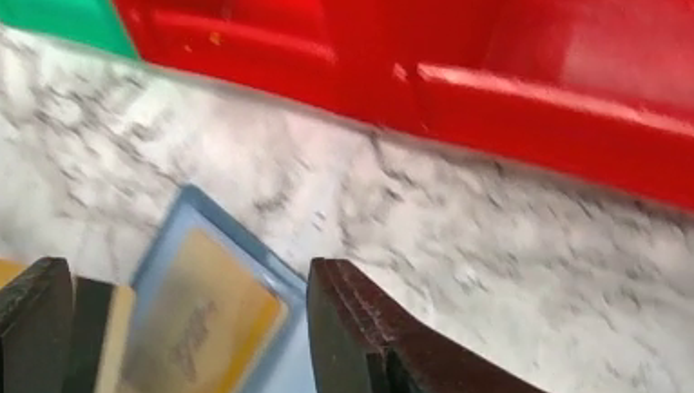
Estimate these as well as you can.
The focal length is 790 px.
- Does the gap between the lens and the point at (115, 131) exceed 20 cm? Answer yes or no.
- yes
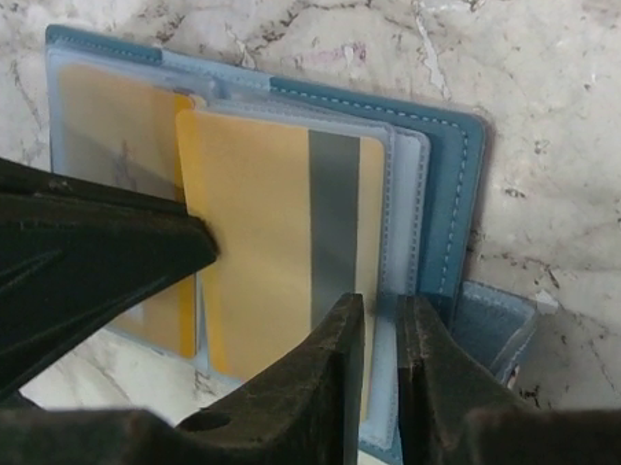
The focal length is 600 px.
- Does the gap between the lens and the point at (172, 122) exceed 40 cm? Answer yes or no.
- no
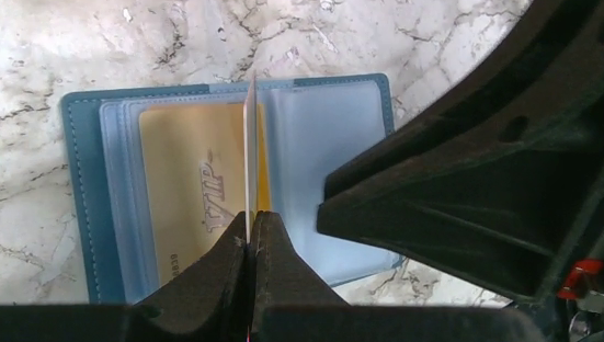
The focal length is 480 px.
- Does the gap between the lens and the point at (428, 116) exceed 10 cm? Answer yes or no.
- yes
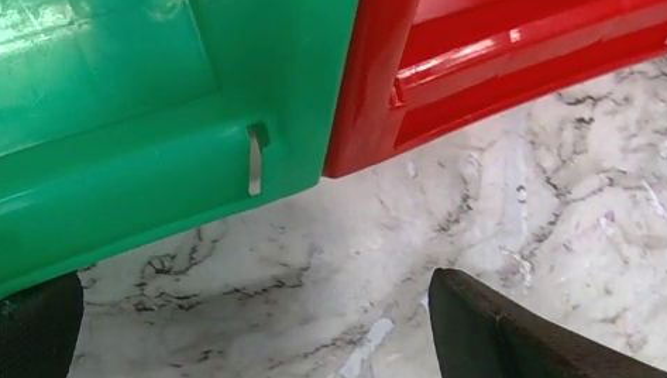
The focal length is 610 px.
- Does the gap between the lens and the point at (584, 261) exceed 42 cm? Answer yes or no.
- no
